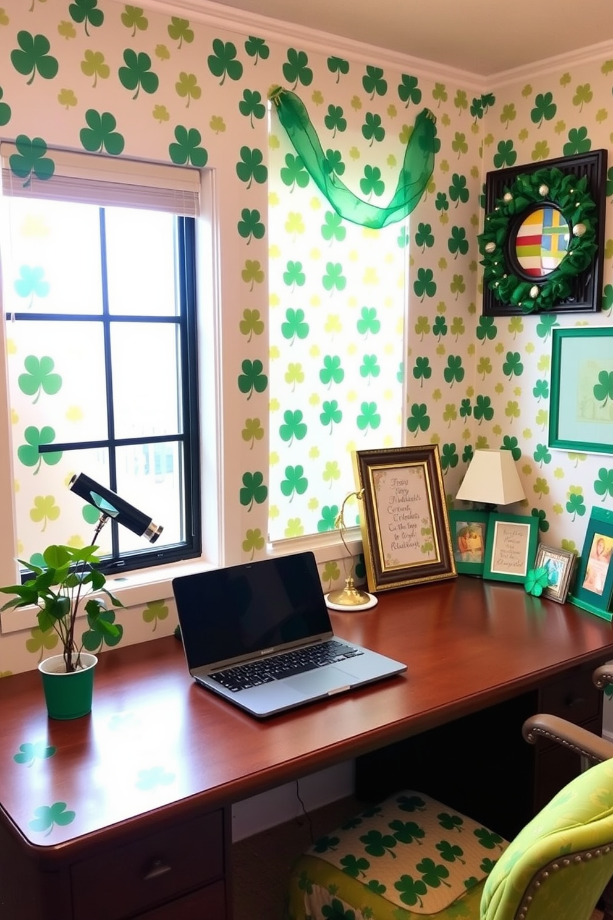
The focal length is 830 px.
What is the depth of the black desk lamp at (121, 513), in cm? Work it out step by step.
Edge pixels: (72, 478), (158, 538)
Physical size: about 23.0 cm
Apparent size = sqrt((158 - 72)^2 + (538 - 478)^2) = 105 px
Distance = focal length * physical size / apparent size = 830 * 23.0 / 105 = 181.8 cm
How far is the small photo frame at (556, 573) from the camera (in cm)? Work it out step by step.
Edge pixels: (561, 548), (549, 600)
Physical size: about 15.5 cm
Apparent size = sqrt((561 - 549)^2 + (600 - 548)^2) = 53 px
Distance = focal length * physical size / apparent size = 830 * 15.5 / 53 = 242.7 cm
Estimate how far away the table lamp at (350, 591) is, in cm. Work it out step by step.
Edge pixels: (348, 494), (364, 611)
Physical size: about 33.5 cm
Apparent size = sqrt((364 - 348)^2 + (611 - 494)^2) = 118 px
Distance = focal length * physical size / apparent size = 830 * 33.5 / 118 = 235.6 cm
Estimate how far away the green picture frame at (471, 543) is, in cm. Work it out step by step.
Edge pixels: (469, 509), (463, 574)
Physical size: about 20.9 cm
Apparent size = sqrt((469 - 463)^2 + (574 - 509)^2) = 65 px
Distance = focal length * physical size / apparent size = 830 * 20.9 / 65 = 266.9 cm
